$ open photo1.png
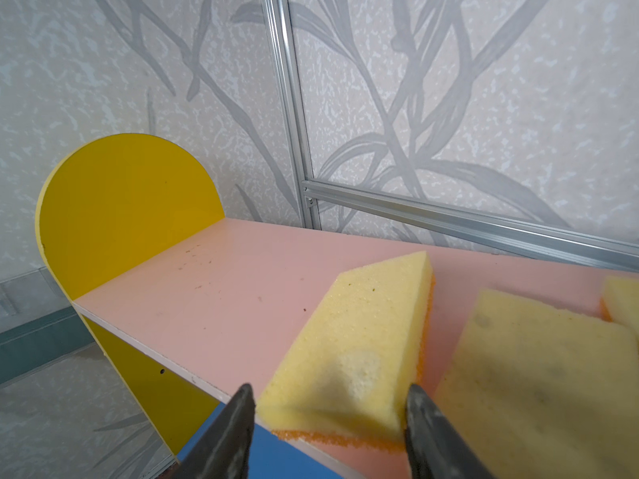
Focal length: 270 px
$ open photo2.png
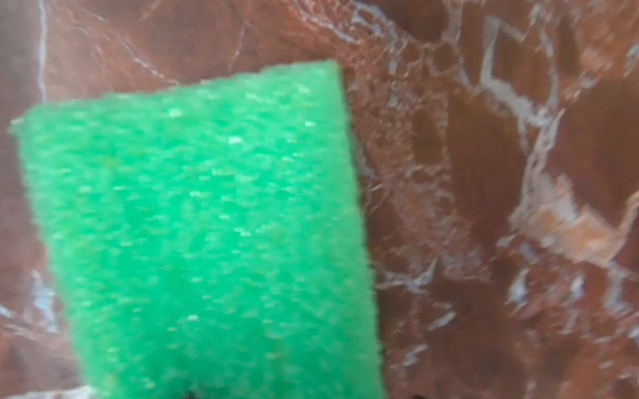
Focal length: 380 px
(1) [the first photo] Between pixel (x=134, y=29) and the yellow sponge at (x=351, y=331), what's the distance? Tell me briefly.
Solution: Somewhere around 49.9 centimeters.
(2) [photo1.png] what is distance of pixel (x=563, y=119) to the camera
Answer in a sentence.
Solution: I'd say 26.6 centimeters.
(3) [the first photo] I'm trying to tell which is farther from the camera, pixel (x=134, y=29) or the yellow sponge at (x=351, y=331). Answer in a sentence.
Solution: The more distant is pixel (x=134, y=29).
